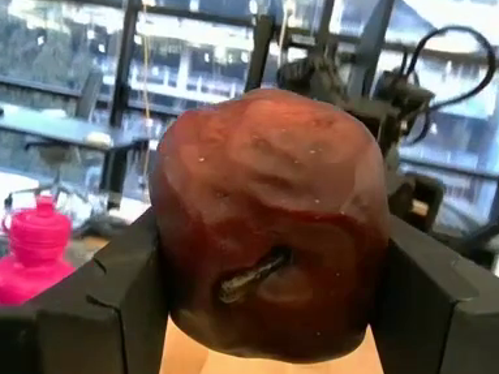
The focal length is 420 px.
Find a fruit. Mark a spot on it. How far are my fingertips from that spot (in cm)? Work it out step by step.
Where the fingertips would meet: pixel (251, 226), depth ≈ 11.0 cm
Fruit: pixel (270, 203), depth ≈ 8.3 cm
Forward = object depth − fingertip depth = 8.3 − 11.0 = -2.7 cm
Right of the fingertips ≈ 0.1 cm
Down from the fingertips ≈ -0.9 cm
Distance = √(forward² + right² + down²) = √((-2.7)² + 0.1² + (-0.9)²) = 2.8 cm
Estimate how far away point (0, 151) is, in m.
3.150
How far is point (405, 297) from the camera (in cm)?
7.7
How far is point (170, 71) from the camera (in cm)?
310.2
